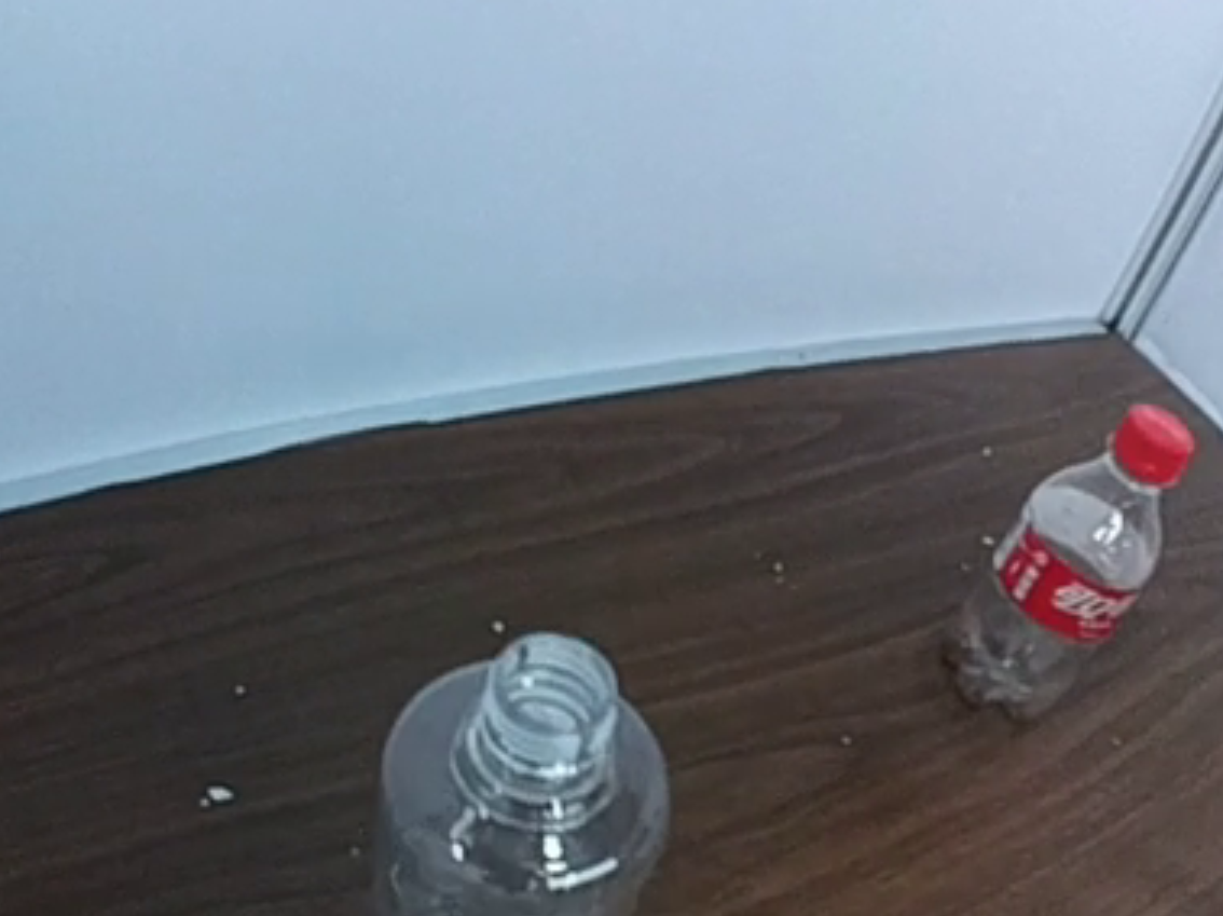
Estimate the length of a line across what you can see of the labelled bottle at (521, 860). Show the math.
Actual size ≈ 6.3 cm
Edges: (375, 853), (647, 867)
Size in pixels = √((647 - 375)² + (867 - 853)²) = 272 px
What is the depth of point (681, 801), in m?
0.417
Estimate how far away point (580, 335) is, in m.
0.584
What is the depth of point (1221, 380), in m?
0.798
